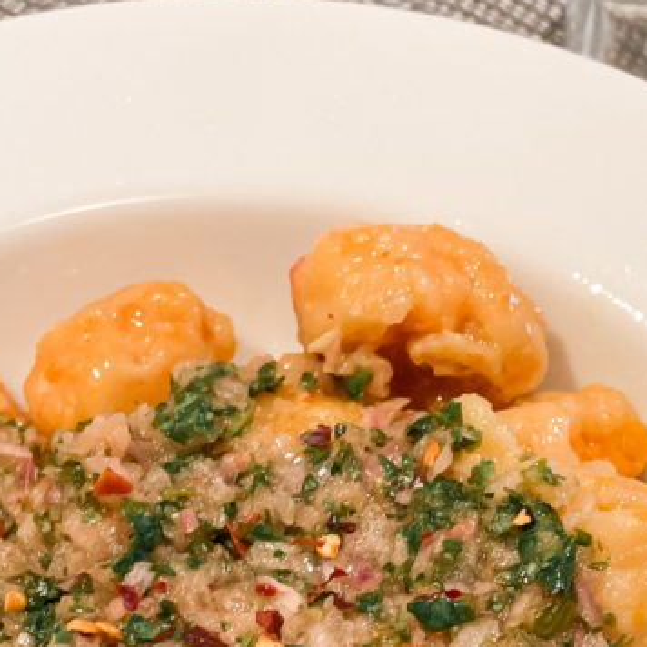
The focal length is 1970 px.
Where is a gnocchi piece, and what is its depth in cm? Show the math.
Position in the image: (418, 311)
Edge pixels: (291, 269), (547, 355)
Size in the image = sqrt((547 - 291)^2 + (355 - 269)^2) = 270 px
True size ≈ 3.8 cm
Depth = focal length * true size / size in the image = 1970 * 3.8 / 270 = 27.7 cm
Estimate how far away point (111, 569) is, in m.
0.262
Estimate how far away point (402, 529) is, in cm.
26.4
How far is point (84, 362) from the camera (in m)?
0.279
